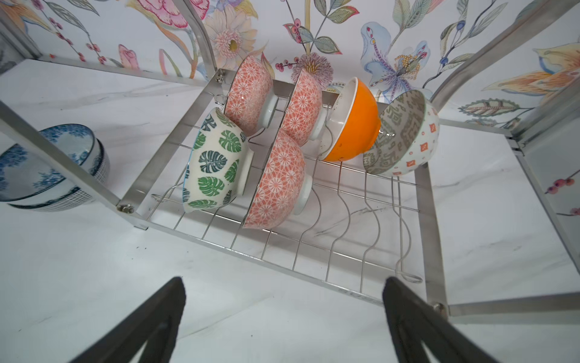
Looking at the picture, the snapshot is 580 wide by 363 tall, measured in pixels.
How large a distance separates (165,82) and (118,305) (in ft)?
1.346

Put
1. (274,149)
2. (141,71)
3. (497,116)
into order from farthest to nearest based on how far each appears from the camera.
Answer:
1. (141,71)
2. (497,116)
3. (274,149)

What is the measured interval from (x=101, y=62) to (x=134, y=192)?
1.584 feet

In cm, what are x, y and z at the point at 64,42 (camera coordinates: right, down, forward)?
(-53.6, -30.0, 49.3)

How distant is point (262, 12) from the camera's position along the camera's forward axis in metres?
0.380

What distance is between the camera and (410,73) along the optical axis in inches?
16.45

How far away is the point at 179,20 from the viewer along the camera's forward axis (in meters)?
0.412

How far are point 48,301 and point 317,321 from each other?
1.048ft

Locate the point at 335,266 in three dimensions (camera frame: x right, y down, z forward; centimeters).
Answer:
(7.0, 11.5, 27.3)

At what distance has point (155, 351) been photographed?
7.9 centimetres

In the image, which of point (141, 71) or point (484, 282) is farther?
point (141, 71)

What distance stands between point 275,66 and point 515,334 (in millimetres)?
537

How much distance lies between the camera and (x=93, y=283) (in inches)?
9.88

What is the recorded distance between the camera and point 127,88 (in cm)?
44.3

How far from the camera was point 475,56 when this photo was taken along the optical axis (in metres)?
0.231

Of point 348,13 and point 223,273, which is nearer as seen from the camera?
point 223,273

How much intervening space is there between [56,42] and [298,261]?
0.747 meters

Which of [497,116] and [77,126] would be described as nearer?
[77,126]

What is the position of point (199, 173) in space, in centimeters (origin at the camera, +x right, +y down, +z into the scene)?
(-8.0, -0.1, 19.4)

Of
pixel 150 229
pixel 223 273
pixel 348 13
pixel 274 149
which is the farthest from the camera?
pixel 348 13

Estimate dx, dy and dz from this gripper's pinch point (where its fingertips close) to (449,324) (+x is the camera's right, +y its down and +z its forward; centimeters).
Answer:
(5.4, -0.5, -2.9)

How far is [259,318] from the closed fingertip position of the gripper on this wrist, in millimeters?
183

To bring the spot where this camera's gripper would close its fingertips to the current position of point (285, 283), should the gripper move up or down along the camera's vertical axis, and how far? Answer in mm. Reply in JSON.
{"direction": "down", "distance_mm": 80}

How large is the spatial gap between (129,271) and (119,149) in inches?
8.17

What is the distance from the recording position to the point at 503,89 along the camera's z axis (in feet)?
1.323

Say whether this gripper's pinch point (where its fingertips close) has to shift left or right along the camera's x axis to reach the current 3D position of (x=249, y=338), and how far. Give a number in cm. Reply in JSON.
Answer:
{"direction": "left", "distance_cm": 3.9}

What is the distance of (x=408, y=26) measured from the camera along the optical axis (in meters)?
0.359
